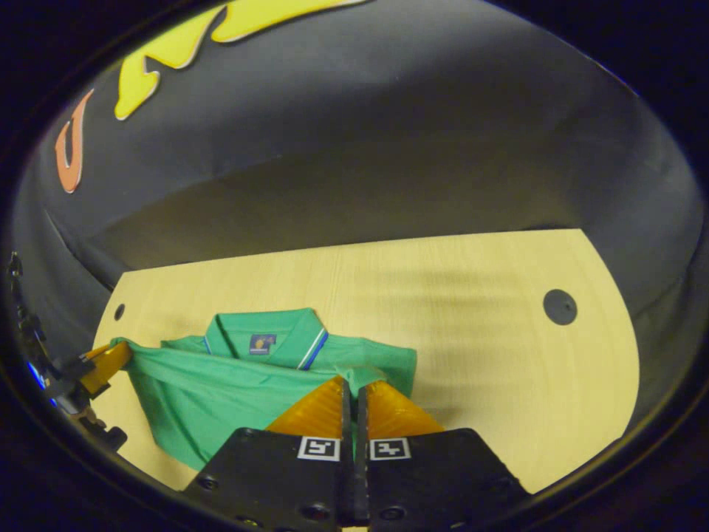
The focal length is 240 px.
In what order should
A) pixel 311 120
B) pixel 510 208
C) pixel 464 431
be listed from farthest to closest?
pixel 510 208 > pixel 311 120 > pixel 464 431

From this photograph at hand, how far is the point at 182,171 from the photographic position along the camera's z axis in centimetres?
19.7

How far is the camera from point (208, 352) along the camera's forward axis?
24.8 centimetres

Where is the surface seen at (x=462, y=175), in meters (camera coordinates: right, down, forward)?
(0.116, -0.111, 0.217)

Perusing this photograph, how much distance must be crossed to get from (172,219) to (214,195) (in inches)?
4.21

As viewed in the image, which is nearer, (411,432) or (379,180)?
(411,432)

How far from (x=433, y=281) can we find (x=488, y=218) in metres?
0.130

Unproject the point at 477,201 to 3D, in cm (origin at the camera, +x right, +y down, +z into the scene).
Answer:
(15.1, -9.1, 25.2)

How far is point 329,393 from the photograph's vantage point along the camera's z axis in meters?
0.110

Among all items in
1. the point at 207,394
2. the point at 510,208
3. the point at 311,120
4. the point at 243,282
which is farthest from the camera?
the point at 243,282

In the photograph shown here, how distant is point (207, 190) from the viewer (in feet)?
0.750

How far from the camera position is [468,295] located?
0.256 m

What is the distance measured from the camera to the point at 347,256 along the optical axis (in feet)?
1.094

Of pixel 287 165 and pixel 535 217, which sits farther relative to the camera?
pixel 535 217

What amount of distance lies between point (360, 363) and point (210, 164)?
289mm

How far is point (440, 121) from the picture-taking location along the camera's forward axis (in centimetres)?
16.1

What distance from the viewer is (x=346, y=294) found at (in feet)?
0.954

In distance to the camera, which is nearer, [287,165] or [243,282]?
[287,165]

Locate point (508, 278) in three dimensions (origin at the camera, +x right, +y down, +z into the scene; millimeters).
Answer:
(200, 16, 259)

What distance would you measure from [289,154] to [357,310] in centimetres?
20.6

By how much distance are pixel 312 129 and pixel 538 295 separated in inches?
12.94

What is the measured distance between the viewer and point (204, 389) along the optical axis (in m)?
0.200

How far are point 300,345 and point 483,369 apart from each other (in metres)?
0.198
